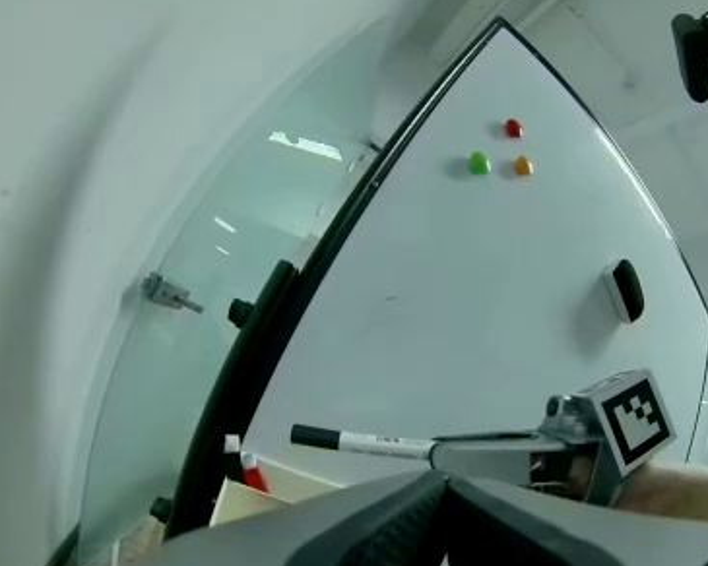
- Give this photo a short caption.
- Gripper and marker at a whiteboard
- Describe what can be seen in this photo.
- A tilted whiteboard with a dark frame fills much of the view, with three small colored magnets and an eraser on it. A gripper part with a black-and-white square tag is near a black-capped marker at the bottom, beside a pale box. A pale wall and a glass panel are on the left.
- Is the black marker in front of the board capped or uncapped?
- Capped
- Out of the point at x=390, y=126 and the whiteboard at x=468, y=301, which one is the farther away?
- the point at x=390, y=126
